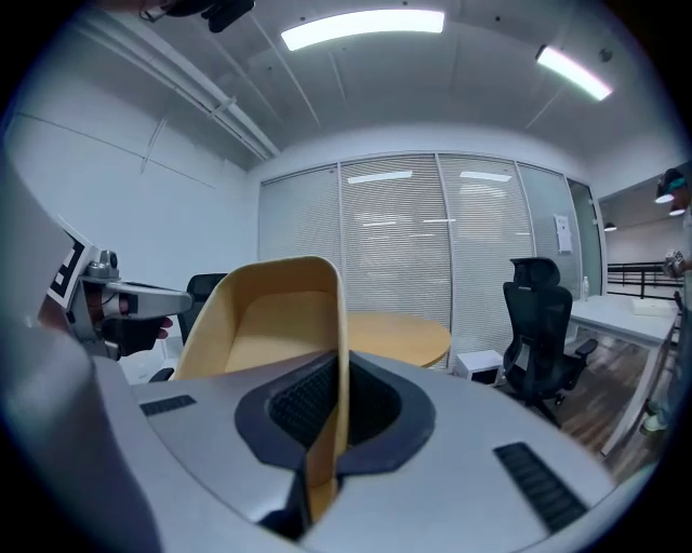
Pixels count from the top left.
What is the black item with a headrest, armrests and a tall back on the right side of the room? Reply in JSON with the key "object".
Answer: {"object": "office chair"}
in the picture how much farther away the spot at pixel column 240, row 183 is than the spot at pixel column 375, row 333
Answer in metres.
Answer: 0.92 meters
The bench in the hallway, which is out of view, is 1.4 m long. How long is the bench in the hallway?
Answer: The bench in the hallway is 1.4 m long.
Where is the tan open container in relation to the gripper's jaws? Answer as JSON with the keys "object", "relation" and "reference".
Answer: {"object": "tan open container", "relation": "between", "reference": "gripper's jaws"}
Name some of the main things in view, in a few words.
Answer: Gripper, tan container, tables, chairs, blinds, ceiling lights
